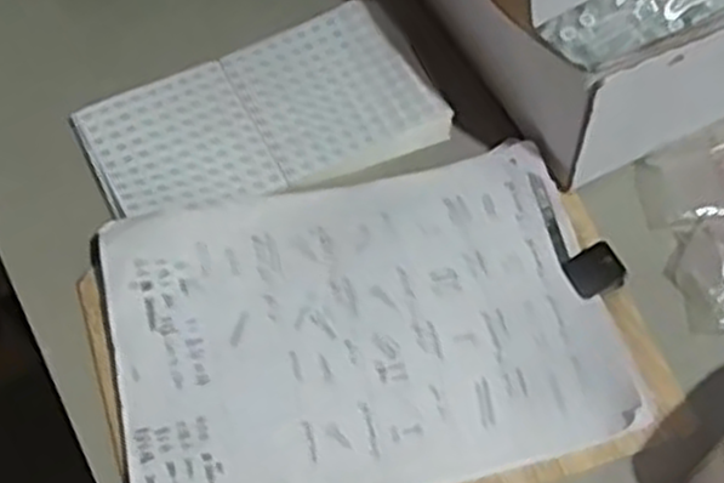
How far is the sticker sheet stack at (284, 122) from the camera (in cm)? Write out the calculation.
Edges: (102, 189), (418, 61)
True size ≈ 23.0 cm
Apparent size = √((418 − 102)² + (189 − 61)²) = 341 px
Focal length ≈ 940 px
Depth = focal length × true size ÷ apparent size = 940 × 23.0 ÷ 341 = 63.4 cm
